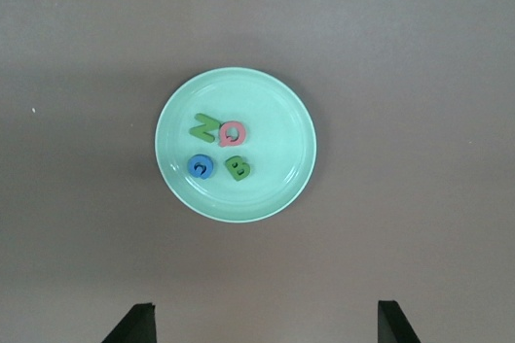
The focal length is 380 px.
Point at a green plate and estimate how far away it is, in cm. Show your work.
Position in the image: (260, 174)
Edges: (156, 145), (315, 145)
Size in the image = 315 - 156 = 159 px
Physical size ≈ 19.5 cm
Depth = focal length × physical size / size in the image = 380 × 19.5 / 159 = 46.6 cm
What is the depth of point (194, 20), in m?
0.44
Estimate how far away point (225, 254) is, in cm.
53.3
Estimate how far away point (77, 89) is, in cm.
45.6
